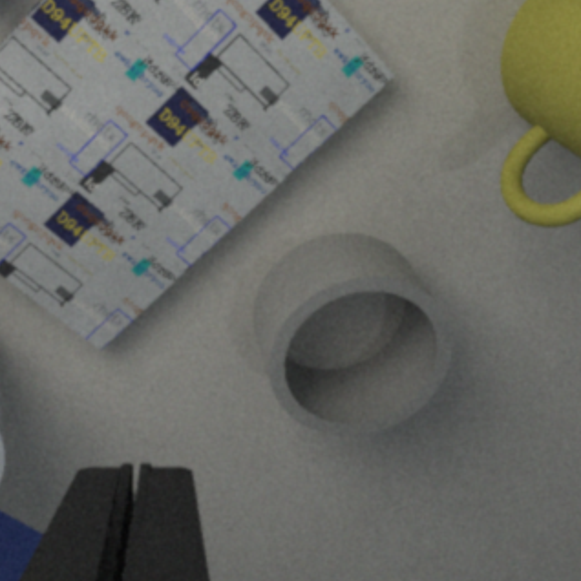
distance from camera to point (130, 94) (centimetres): 36.7
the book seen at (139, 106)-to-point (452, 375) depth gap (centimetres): 12.5
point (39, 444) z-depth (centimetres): 46.4
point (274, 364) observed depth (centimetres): 41.0
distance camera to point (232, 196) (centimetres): 40.1
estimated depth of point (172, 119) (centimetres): 37.7
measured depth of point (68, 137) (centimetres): 37.1
